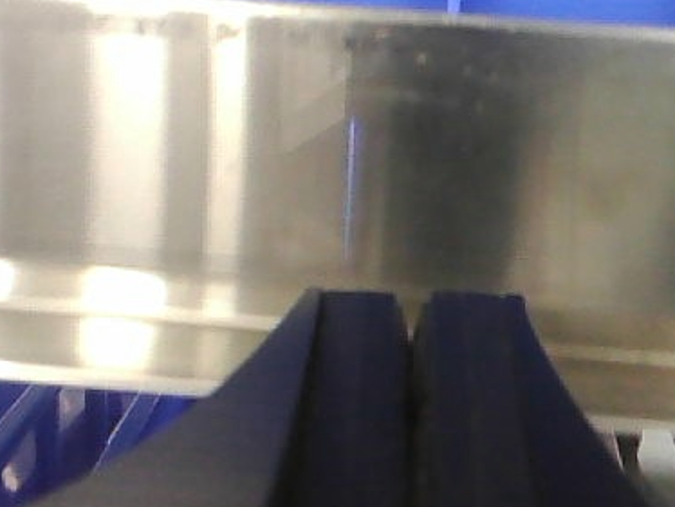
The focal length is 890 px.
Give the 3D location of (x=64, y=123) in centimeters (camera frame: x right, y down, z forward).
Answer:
(-6.1, -2.9, 20.3)

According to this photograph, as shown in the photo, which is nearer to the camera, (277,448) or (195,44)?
(277,448)

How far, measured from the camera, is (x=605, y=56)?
7.22 inches

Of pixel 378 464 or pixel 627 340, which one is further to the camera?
pixel 627 340

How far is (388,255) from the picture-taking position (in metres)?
0.20

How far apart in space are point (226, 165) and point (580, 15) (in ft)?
0.31

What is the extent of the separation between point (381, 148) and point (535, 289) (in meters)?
0.05

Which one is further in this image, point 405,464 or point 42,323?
point 42,323

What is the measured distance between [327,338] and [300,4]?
3.82 inches

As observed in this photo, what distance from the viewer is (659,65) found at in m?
0.18

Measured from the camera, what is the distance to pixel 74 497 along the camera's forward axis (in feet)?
0.24

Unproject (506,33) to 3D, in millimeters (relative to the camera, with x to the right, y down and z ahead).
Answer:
(35, -46, 182)

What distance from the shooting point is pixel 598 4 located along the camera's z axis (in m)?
0.21

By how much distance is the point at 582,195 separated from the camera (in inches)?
7.58

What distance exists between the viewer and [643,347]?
8.20 inches

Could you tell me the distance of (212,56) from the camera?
0.19 m

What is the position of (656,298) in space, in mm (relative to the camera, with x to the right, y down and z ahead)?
(69, 10, 192)

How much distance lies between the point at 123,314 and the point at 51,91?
0.176 feet

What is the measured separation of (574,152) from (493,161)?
0.02 metres

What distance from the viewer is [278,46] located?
189mm

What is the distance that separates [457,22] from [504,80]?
0.056 feet
